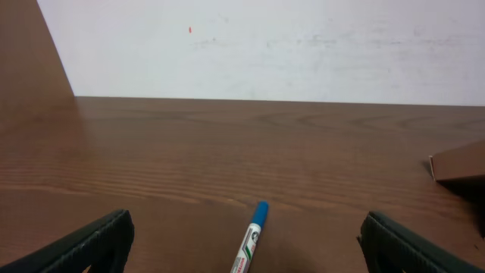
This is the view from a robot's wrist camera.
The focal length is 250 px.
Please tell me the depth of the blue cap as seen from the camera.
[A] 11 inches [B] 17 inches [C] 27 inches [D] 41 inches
A
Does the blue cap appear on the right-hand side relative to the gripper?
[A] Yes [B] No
A
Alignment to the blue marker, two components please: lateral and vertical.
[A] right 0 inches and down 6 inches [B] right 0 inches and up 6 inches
A
